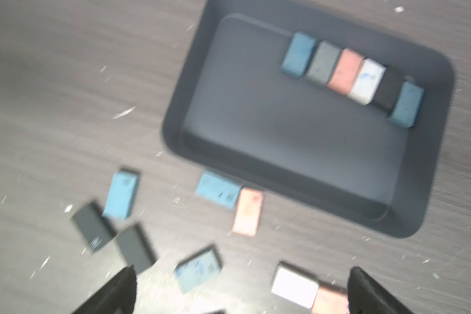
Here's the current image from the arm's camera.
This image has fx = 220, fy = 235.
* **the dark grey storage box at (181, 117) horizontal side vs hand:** left
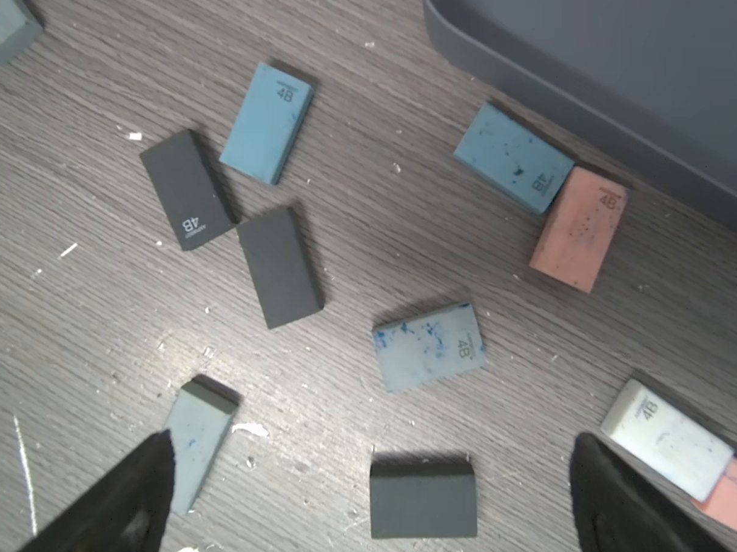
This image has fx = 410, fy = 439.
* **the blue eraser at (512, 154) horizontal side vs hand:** right
